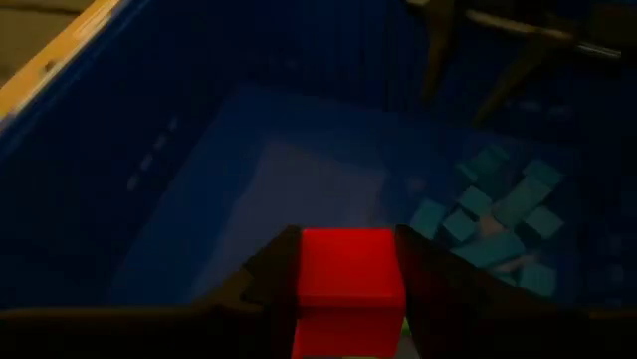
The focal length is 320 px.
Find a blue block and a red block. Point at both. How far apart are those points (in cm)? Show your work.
Blue block: pixel (501, 247), depth ≈ 35.2 cm
Red block: pixel (350, 289), depth ≈ 8.6 cm
Offset in the image plane ≈ 19.5 cm
Depth offset = 35.2 - 8.6 = 26.6 cm
Straight-line distance = √(offset in the image plane² + depth offset²) = √(19.5² + 26.6²) = 33.0 cm
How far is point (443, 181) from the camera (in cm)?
40.9
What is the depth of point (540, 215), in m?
0.356
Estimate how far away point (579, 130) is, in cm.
34.6
